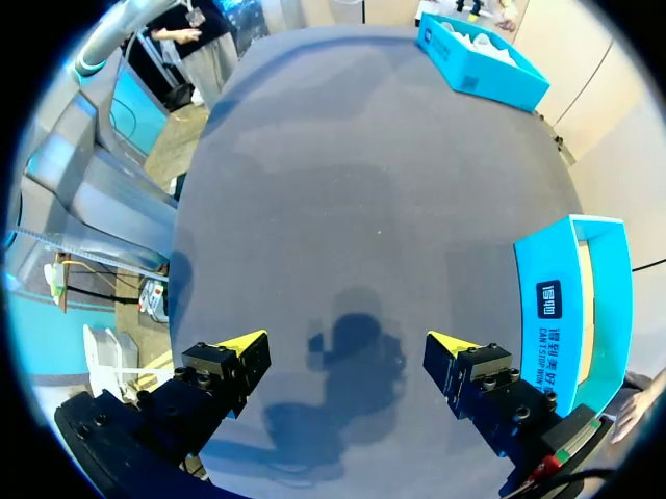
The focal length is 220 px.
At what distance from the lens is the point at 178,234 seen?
13.41 inches

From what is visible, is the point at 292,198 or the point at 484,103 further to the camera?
the point at 484,103

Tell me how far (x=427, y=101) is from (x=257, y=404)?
68.2 cm

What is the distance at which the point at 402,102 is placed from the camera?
1.248ft

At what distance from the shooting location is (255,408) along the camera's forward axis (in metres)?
0.270

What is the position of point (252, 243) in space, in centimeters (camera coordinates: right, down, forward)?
(-15.2, -1.9, 32.7)

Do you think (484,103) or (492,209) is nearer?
(492,209)

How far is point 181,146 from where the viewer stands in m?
1.379

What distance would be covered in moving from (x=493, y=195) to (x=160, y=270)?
118.5 cm

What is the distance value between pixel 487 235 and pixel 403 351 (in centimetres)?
23.1

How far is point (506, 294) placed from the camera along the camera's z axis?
0.944 ft

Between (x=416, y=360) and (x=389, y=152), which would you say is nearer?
(x=416, y=360)

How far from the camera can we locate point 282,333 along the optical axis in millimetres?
296

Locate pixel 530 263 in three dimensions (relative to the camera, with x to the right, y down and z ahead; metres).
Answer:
(0.294, 0.012, 0.262)

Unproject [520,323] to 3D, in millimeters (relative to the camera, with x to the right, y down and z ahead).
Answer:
(297, 117, 275)

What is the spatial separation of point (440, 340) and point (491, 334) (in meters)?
0.266

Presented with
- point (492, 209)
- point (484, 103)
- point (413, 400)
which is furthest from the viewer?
point (484, 103)

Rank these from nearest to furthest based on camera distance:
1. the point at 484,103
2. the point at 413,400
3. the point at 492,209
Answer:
the point at 413,400, the point at 492,209, the point at 484,103

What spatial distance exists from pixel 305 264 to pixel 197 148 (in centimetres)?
41.3

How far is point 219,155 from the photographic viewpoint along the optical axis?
37.5cm

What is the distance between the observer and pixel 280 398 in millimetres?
274

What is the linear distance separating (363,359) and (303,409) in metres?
0.127

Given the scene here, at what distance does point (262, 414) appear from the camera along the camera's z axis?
0.268 metres
